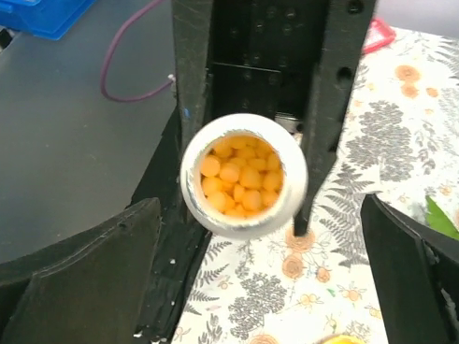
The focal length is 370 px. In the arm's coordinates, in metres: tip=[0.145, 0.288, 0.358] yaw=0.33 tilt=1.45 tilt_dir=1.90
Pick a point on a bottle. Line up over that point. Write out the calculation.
Bottle: at (220, 218)
Going straight down, the gripper lands at: (261, 332)
Gap right in the picture ≈ -0.016 m
Gap up in the picture ≈ -0.005 m (measured in the arm's xy plane; from this camera angle, the point appears above the landing spot)
Picture right, in the arm's axes = (cos(yaw), sin(yaw)) = (cos(0.33), sin(0.33)) = (0.946, 0.324)
Picture up, in the arm's axes = (-sin(yaw), cos(yaw)) = (-0.324, 0.946)
Move = gap right × picture right + gap up × picture up = -0.016 × (0.946, 0.324) + (-0.005) × (-0.324, 0.946) = (-0.014, -0.010) m
Target = tip + move = (0.145, 0.288) + (-0.014, -0.010) = (0.131, 0.278) m
Length of the move = √((-0.014)² + (-0.010)²) = 0.017 m
Lined up before moving (within 0.02 m)? 0.017 < 0.02, so yes
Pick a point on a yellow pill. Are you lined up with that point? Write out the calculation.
Yellow pill: at (211, 164)
Going straight down, the gripper lands at: (261, 332)
Gap right in the picture ≈ -0.023 m
Gap up in the picture ≈ 0.025 m
Picture right, in the arm's axes = (cos(yaw), sin(yaw)) = (cos(0.33), sin(0.33)) = (0.946, 0.324)
Picture up, in the arm's axes = (-sin(yaw), cos(yaw)) = (-0.324, 0.946)
Move = gap right × picture right + gap up × picture up = -0.023 × (0.946, 0.324) + 0.025 × (-0.324, 0.946) = (-0.030, 0.016) m
Target = tip + move = (0.145, 0.288) + (-0.030, 0.016) = (0.115, 0.304) m
Length of the move = √((-0.030)² + 0.016²) = 0.034 m
Lined up (within 0.02 m)? 0.034 ≥ 0.02, so no
